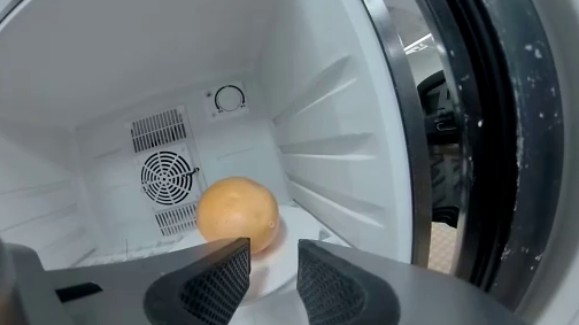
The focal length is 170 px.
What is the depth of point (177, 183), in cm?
23.9
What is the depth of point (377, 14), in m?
0.07
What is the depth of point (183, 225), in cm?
24.3
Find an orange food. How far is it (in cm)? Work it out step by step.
Pixel: (236, 208)
Opposite edges: (199, 202), (279, 223)
Span in the image = √((279 - 199)² + (223 - 202)²) = 83 px
Actual span ≈ 6.7 cm
Distance = focal length · actual span / span in the image = 170 · 6.7 / 83 = 13.7 cm
